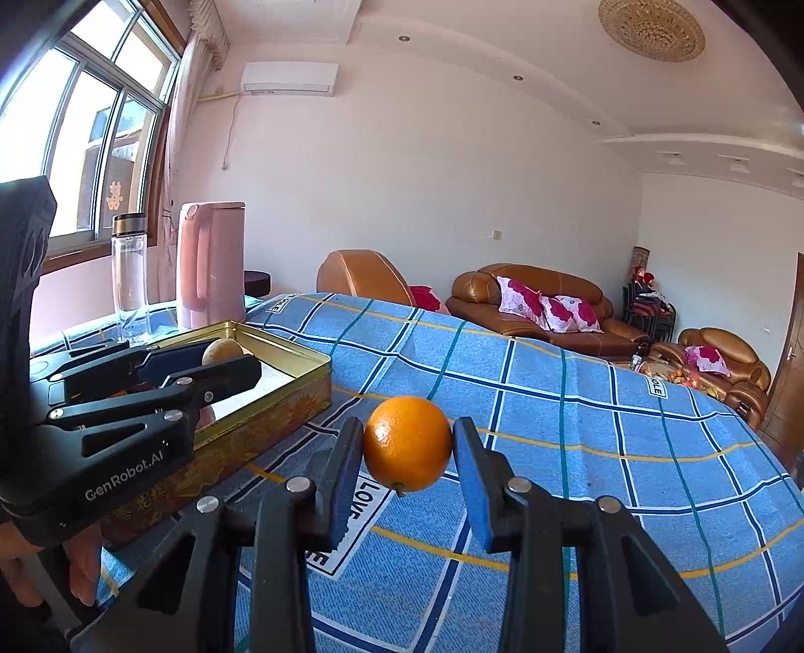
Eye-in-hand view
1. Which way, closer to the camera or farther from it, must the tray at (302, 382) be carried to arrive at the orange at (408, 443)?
Closer
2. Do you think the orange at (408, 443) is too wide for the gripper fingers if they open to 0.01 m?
Yes
